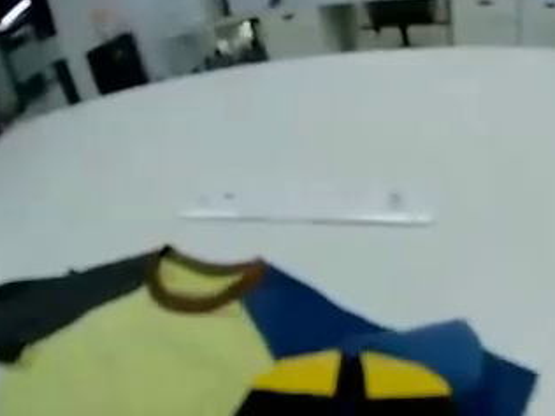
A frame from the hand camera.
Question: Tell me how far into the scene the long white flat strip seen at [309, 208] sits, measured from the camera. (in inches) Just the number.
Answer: 15.8

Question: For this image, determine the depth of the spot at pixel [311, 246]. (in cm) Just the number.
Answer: 35.5

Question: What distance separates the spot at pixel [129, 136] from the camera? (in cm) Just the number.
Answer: 77.8

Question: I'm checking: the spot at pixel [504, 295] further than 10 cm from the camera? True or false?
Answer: true

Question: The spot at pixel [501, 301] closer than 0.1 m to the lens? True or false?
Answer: false

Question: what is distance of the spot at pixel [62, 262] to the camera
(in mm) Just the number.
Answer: 447

